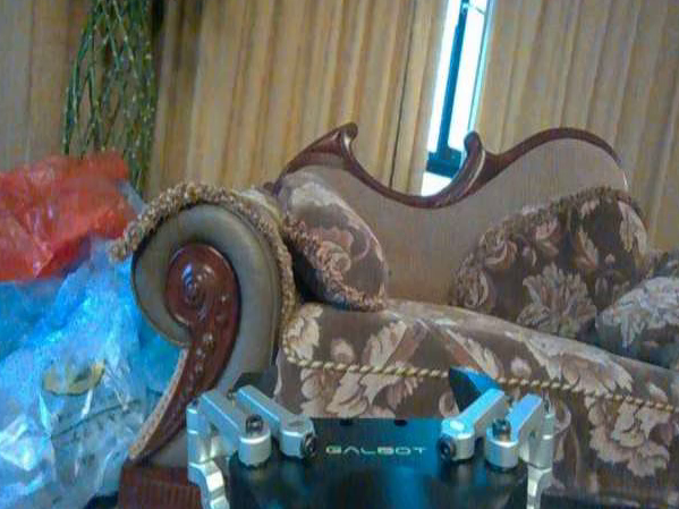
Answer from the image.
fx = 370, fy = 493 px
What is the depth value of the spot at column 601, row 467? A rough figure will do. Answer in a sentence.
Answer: Seen from the camera, the spot at column 601, row 467 lies at a depth of 74 cm.
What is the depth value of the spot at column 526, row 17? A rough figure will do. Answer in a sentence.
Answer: Seen from the camera, the spot at column 526, row 17 lies at a depth of 215 cm.
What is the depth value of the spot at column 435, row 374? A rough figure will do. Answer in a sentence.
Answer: Seen from the camera, the spot at column 435, row 374 lies at a depth of 74 cm.
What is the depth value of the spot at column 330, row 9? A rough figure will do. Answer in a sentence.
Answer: Seen from the camera, the spot at column 330, row 9 lies at a depth of 207 cm.
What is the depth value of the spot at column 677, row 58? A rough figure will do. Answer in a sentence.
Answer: Seen from the camera, the spot at column 677, row 58 lies at a depth of 223 cm.
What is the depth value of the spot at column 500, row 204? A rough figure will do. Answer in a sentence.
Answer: Seen from the camera, the spot at column 500, row 204 lies at a depth of 163 cm.
